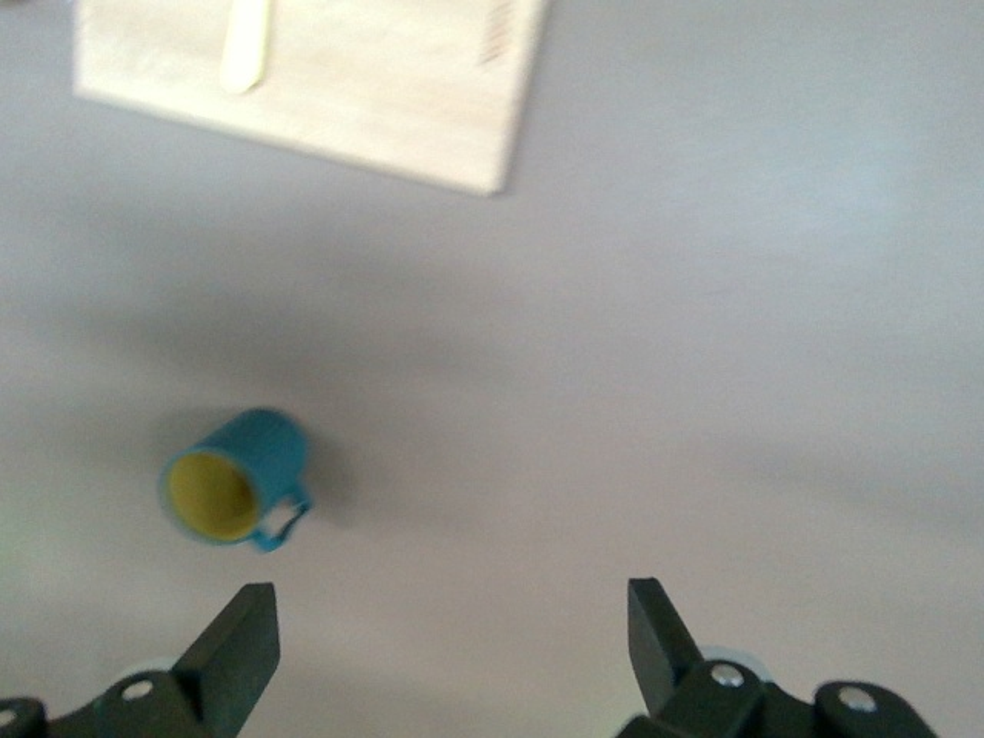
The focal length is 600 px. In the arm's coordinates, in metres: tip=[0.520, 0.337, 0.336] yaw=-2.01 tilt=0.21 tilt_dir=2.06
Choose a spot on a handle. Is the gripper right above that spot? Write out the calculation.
Handle: at (265, 541)
Where the gripper would land: (529, 330)
Gap right in the image ≈ -0.218 m
Gap up in the image ≈ -0.173 m
Image right, in the arm's axes = (cos(yaw), sin(yaw)) = (cos(-2.01), sin(-2.01)) = (-0.425, -0.905)
Image up, in the arm's axes = (-sin(yaw), cos(yaw)) = (0.905, -0.425)
Move = gap right × image right + gap up × image up = -0.218 × (-0.425, -0.905) + (-0.173) × (0.905, -0.425) = (-0.064, 0.271) m
Goal = tip + move = (0.520, 0.337) + (-0.064, 0.271) = (0.456, 0.608) m
Length of the move = √((-0.064)² + 0.271²) = 0.278 m
Lined up (within 0.02 m)? 0.278 ≥ 0.02, so no
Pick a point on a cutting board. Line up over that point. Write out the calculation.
Cutting board: at (408, 88)
Where the gripper would land: (529, 330)
Gap right in the image ≈ -0.088 m
Gap up in the image ≈ 0.180 m
Image right, in the arm's axes = (cos(yaw), sin(yaw)) = (cos(-2.01), sin(-2.01)) = (-0.425, -0.905)
Image up, in the arm's axes = (-sin(yaw), cos(yaw)) = (0.905, -0.425)
Move = gap right × image right + gap up × image up = -0.088 × (-0.425, -0.905) + 0.180 × (0.905, -0.425) = (0.200, 0.003) m
Goal = tip + move = (0.520, 0.337) + (0.200, 0.003) = (0.720, 0.340) m
Length of the move = √(0.200² + 0.003²) = 0.200 m
Lined up before moving (within 0.02 m)? 0.200 ≥ 0.02, so no
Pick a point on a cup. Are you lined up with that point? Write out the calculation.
Cup: at (223, 483)
Where the gripper would land: (529, 330)
Gap right in the image ≈ -0.250 m
Gap up in the image ≈ -0.122 m
Image right, in the arm's axes = (cos(yaw), sin(yaw)) = (cos(-2.01), sin(-2.01)) = (-0.425, -0.905)
Image up, in the arm's axes = (-sin(yaw), cos(yaw)) = (0.905, -0.425)
Move = gap right × image right + gap up × image up = -0.250 × (-0.425, -0.905) + (-0.122) × (0.905, -0.425) = (-0.004, 0.278) m
Goal = tip + move = (0.520, 0.337) + (-0.004, 0.278) = (0.516, 0.615) m
Length of the move = √((-0.004)² + 0.278²) = 0.278 m
Lined up (within 0.02 m)? 0.278 ≥ 0.02, so no
